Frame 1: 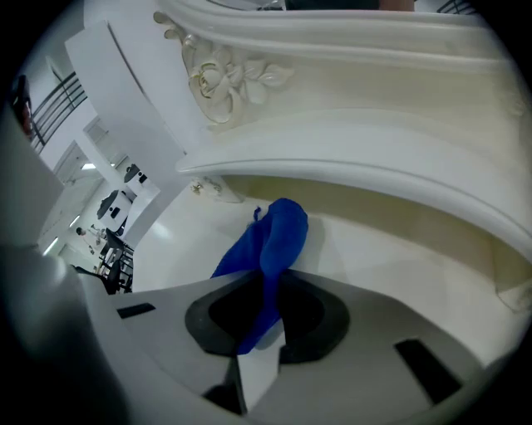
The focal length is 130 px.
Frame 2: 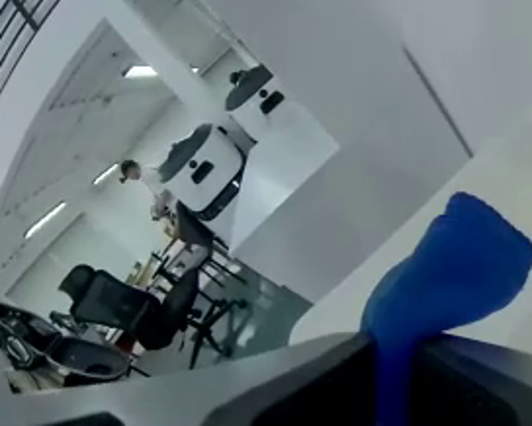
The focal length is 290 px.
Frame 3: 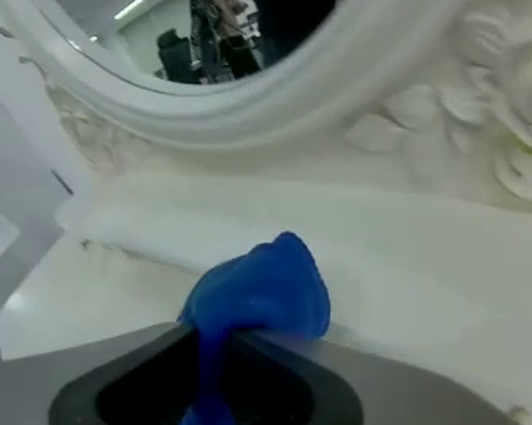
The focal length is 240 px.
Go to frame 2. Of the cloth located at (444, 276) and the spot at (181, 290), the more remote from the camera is the spot at (181, 290).
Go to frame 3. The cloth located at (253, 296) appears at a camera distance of 100 millimeters.
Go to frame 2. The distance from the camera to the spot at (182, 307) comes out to 2192 millimeters.
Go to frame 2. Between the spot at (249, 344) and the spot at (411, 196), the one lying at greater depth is the spot at (249, 344).
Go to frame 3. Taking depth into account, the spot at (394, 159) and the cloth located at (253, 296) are 156 millimeters apart.
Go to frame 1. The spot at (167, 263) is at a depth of 193 millimeters.
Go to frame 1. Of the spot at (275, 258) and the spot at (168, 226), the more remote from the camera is the spot at (168, 226).
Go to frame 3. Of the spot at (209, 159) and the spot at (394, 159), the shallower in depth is the spot at (394, 159).
